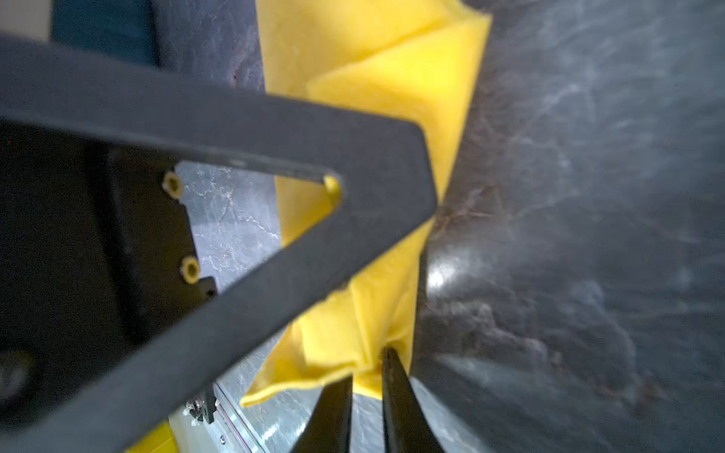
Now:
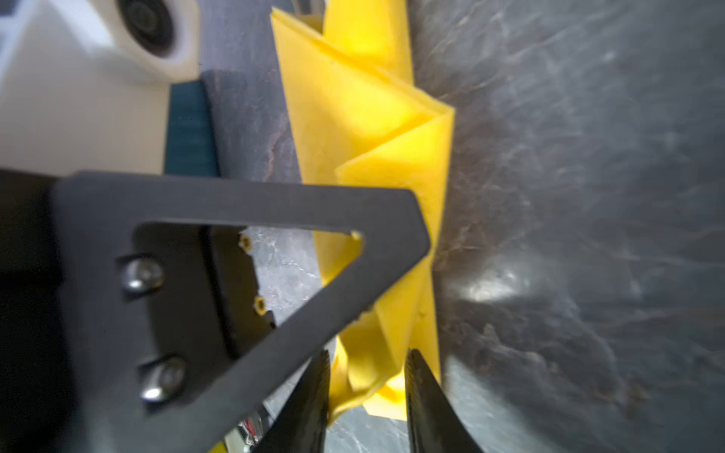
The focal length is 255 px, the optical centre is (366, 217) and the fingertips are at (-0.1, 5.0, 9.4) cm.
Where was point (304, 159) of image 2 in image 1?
[271, 77]
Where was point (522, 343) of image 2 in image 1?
[522, 328]
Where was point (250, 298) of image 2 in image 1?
[175, 259]
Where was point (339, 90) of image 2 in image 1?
out of view
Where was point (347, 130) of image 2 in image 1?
[332, 29]
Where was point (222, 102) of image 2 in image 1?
[170, 7]
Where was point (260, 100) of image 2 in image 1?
[221, 8]
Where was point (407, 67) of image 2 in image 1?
out of view
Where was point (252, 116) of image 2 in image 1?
[209, 29]
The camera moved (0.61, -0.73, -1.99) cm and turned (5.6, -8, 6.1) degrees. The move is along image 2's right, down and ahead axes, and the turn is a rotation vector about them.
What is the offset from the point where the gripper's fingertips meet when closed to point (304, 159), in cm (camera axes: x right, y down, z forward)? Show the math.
Same point in image 1: (271, 77)
Lens distortion: small
Without the rotation = (271, 77) rotated by (-5.6, 8, -6.1) degrees = (301, 121)
Shift in y = 121 - 159 = -38 px
Pixels from centre = 121 - 217 = -96 px
Depth = (focal length * move down - pixels from centre * move ahead) / shift = (255 * (-0.73) - (-96) * (-1.99)) / (-38) = (-186.15 - 191.04) / (-38) = -377.19 / (-38) = 9.9 cm
Right of the camera: about -2.4 cm
Down from the camera: about -2.1 cm
From the fingertips = (right, down, depth) - fingertips = (-2.4, -2.1, 9.9) - (-0.1, 5.0, 9.4) = (-2.3, -7.1, 0.5) cm
Would the fingertips close on that exact spot? no
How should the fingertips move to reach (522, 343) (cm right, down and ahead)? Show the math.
Same point in image 1: (522, 328)
Lens distortion: small
Without the rotation = (522, 328) rotated by (-5.6, 8, -6.1) degrees = (600, 351)
Shift in x = 600 - 522 = 78 px
Pixels from centre = 600 - 366 = 234 px
Depth = (focal length * move right - pixels from centre * move ahead) / shift = (255 * 0.61 - 234 * (-1.99)) / 78 = (155.55 - (-465.66)) / 78 = 621.21 / 78 = 8.0 cm
Right of the camera: about 4.9 cm
Down from the camera: about 3.7 cm
From the fingertips = (right, down, depth) - fingertips = (4.9, 3.7, 8.0) - (-0.1, 5.0, 9.4) = (5.0, -1.3, -1.4) cm
Would the fingertips close on that exact spot? no
